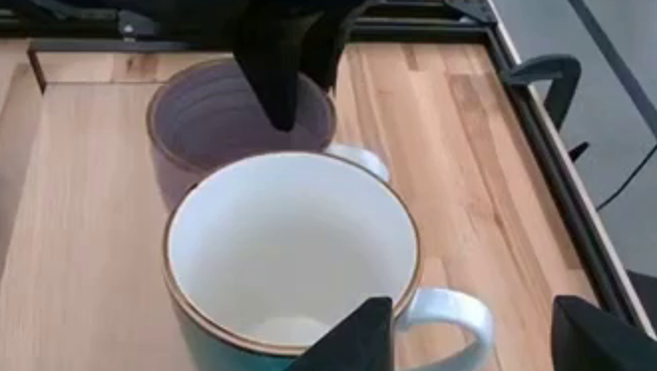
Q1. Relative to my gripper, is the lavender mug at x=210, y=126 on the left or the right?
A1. Left

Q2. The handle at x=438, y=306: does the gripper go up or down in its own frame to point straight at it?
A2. Down

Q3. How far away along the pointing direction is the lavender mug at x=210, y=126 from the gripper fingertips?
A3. Approximately 21.4 centimetres

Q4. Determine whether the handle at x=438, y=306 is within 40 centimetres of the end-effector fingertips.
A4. Yes

